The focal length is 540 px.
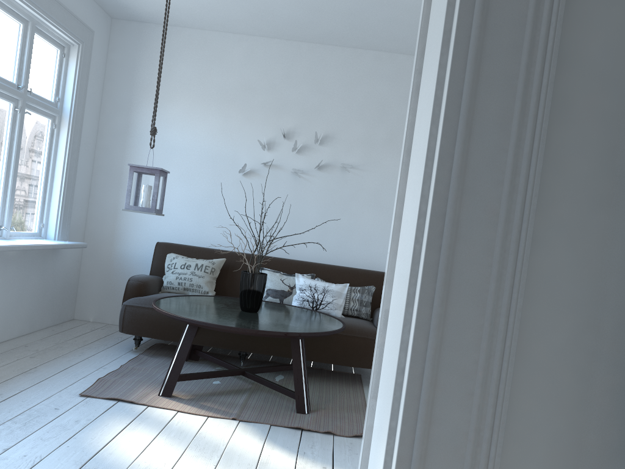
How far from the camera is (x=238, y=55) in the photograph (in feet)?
16.3

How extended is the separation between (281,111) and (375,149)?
93 cm

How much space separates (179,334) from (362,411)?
148 centimetres

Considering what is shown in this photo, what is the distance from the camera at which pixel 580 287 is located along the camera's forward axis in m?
0.97

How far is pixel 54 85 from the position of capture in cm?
432

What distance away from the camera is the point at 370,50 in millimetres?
4923

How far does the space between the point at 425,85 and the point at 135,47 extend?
4573 mm

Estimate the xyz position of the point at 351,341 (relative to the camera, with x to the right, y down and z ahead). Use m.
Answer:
(0.29, 0.72, 3.99)

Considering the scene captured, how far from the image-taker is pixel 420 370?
93 cm

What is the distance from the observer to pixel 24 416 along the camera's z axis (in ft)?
8.76

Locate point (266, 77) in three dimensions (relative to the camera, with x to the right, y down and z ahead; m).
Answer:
(-0.42, -1.53, 4.96)

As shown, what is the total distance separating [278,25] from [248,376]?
294 cm

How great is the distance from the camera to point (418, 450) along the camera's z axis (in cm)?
92

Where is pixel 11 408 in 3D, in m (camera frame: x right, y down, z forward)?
(-1.53, 0.83, 2.75)

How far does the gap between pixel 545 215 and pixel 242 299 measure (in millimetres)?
2850

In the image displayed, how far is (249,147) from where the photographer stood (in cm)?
497

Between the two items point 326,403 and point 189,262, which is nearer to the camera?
point 326,403

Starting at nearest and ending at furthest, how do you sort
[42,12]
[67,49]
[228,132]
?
[42,12], [67,49], [228,132]

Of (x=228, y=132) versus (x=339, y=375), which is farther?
(x=228, y=132)

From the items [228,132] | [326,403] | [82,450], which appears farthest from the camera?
[228,132]

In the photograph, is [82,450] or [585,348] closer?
[585,348]

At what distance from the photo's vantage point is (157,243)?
4.81m

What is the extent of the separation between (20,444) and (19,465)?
0.21 metres
